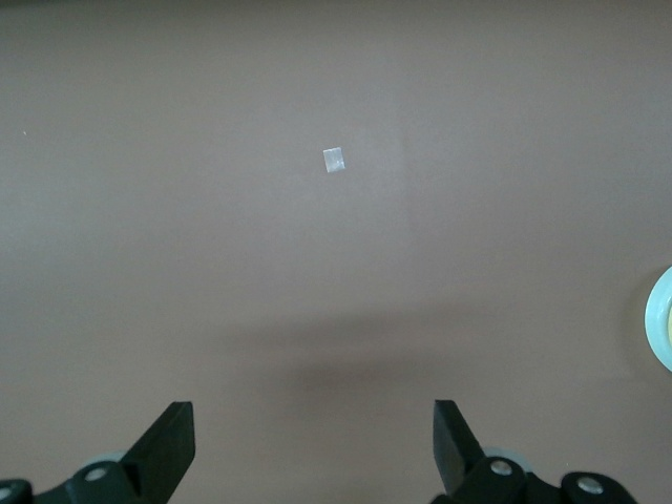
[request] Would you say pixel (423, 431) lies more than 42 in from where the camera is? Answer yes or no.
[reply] No.
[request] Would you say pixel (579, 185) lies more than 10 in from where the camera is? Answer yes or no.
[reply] Yes.
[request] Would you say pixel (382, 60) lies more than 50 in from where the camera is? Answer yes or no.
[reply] No.
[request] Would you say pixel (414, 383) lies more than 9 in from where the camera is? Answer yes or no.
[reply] Yes.
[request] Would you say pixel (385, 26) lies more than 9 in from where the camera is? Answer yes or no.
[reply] Yes.
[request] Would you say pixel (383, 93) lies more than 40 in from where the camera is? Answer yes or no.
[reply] No.
